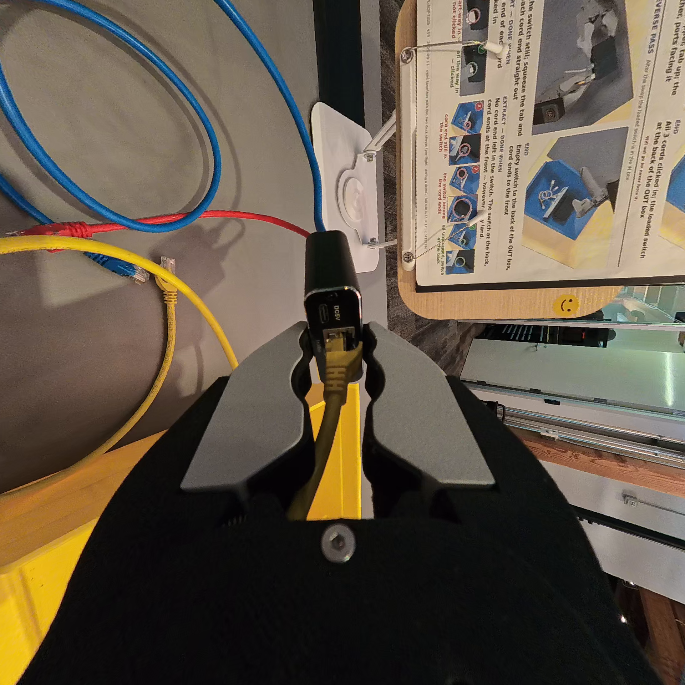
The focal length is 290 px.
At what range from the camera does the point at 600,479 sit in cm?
399.3

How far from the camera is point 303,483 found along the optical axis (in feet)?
0.256

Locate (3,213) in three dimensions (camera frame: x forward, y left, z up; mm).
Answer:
(177, 209, 79)

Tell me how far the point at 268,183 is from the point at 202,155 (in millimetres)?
78

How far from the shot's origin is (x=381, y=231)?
551 mm

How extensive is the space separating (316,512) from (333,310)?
39.2cm

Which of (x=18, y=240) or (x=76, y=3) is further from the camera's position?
(x=76, y=3)

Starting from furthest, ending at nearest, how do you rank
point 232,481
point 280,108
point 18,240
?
point 280,108 > point 18,240 > point 232,481

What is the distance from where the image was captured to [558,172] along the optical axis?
28.9 centimetres

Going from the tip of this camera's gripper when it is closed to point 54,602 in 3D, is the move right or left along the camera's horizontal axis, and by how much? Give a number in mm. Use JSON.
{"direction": "left", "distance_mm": 212}

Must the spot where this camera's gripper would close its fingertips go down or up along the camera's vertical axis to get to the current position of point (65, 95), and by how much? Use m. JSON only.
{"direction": "up", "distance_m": 0.160}

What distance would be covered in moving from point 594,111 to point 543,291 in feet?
0.553

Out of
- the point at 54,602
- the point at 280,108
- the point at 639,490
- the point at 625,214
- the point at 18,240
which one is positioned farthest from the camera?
the point at 639,490

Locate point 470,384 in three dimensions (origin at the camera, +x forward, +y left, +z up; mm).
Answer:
(4091, -1815, -602)

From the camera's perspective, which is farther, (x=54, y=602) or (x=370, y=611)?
(x=54, y=602)

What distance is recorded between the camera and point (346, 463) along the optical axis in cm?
37.1

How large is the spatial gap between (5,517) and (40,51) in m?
0.284

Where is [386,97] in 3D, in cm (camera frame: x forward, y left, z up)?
(149.3, -22.9, 127.5)

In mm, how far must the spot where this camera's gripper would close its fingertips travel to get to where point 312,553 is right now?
105

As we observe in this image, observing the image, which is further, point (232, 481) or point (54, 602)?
point (54, 602)

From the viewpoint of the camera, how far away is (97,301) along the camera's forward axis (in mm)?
218

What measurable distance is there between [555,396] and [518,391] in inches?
15.43

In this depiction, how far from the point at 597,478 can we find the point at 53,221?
5.708 metres

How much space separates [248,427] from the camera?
7.7cm

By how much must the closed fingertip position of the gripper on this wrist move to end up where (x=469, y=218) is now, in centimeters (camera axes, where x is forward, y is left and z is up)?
(17.4, -14.2, 13.1)

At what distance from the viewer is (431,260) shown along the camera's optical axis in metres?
0.337

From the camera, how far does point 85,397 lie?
0.218 metres
